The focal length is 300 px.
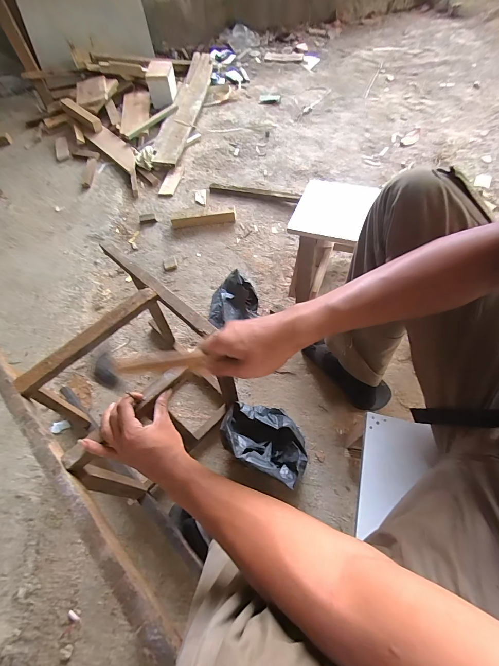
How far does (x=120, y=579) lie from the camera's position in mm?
329

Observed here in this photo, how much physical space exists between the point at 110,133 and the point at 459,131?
5.010 feet

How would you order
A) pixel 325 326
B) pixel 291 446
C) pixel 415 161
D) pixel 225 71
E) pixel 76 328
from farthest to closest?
1. pixel 225 71
2. pixel 415 161
3. pixel 76 328
4. pixel 291 446
5. pixel 325 326

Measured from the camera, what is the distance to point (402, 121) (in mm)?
1341

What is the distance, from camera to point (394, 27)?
1.76 metres

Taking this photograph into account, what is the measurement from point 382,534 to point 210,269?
2.802 feet

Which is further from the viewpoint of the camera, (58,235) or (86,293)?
(58,235)

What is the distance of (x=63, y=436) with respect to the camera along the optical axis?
76.3 centimetres

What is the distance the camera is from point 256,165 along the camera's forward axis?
1.28 m

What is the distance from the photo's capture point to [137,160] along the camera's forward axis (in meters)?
1.25

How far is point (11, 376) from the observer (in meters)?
0.49

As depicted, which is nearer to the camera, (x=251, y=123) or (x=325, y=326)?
(x=325, y=326)

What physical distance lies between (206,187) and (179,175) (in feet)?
0.46

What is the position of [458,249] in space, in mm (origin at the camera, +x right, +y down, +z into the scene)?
(214, -85, 304)

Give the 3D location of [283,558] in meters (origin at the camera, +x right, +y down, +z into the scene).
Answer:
(0.027, 0.180, 0.237)

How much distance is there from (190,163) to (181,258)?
550 mm

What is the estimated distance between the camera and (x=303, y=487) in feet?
2.21

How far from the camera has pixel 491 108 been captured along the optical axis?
4.496 feet

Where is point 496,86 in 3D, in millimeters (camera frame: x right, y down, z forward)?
(1196, -1193, 1438)

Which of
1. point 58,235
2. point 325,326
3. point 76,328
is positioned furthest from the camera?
point 58,235

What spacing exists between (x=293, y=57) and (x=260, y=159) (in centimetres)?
89.6

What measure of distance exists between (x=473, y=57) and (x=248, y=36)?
1.23 metres
